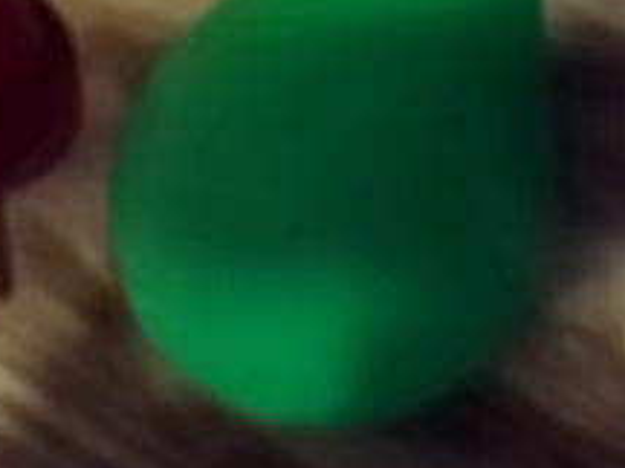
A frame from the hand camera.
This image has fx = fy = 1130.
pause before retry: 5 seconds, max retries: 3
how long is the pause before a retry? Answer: the pause before a retry is 5 seconds.
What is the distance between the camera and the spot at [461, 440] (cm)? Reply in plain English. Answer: About 21.0 cm from the camera.
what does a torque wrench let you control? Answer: it lets you control how tightly you turn a bolt or nut.
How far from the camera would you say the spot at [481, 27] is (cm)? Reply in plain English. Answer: I'd estimate 15.0 cm.
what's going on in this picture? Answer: it's a blurry close-up of a smooth, rounded green object over a brownish, streaky surface, with part of a dark red object at the left edge.
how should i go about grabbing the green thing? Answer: open wide, close gently around its rounded sides, and don't squeeze hard until you know how firm it is.
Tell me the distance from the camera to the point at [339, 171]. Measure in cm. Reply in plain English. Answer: It's about 14.2 cm away.
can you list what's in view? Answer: a rounded green object, part of a dark red object, a brownish streaky surface
